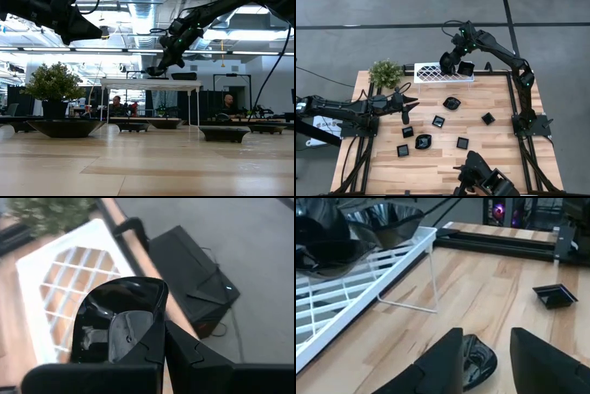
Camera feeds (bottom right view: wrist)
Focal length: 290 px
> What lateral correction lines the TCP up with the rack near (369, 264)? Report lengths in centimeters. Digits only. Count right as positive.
-13.0
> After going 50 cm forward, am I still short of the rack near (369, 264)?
no
